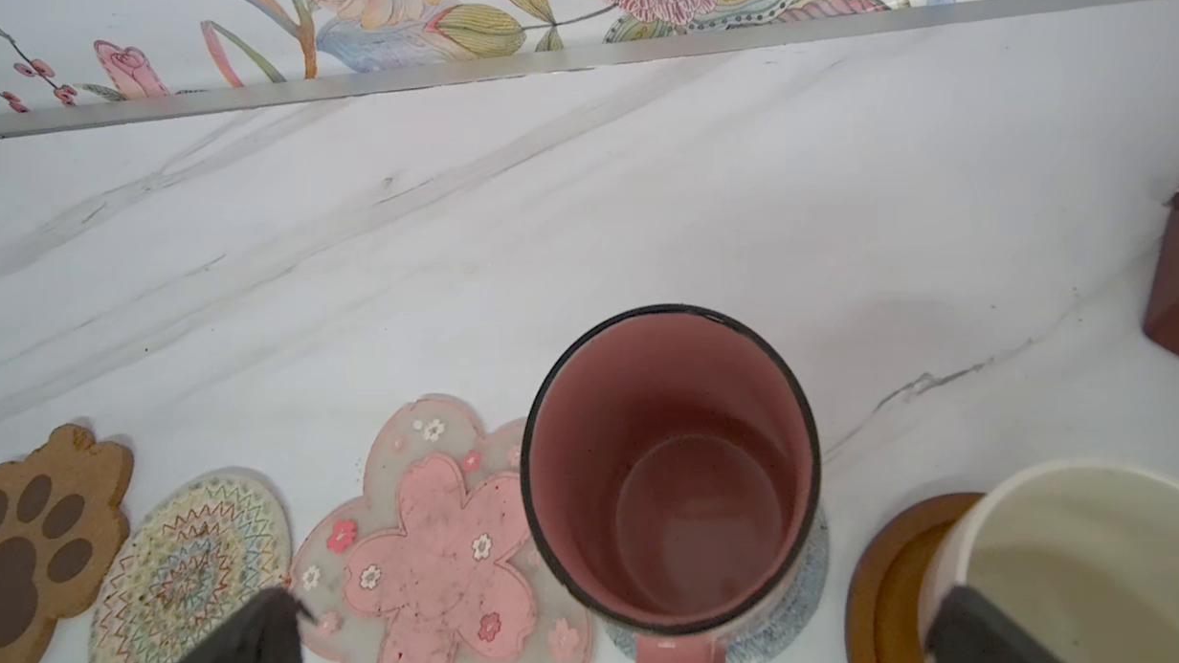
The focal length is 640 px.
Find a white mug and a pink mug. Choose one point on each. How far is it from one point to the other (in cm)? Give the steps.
White mug: pixel (1140, 582), depth ≈ 19.7 cm
Pink mug: pixel (693, 569), depth ≈ 27.1 cm
Gap in the image plane ≈ 13.1 cm
Depth gap = 27.1 - 19.7 = 7.4 cm
Straight-line distance = √(gap in the image plane² + depth gap²) = √(13.1² + 7.4²) = 15.0 cm
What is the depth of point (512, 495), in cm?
31.0
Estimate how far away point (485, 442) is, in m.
0.326
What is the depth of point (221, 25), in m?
0.496
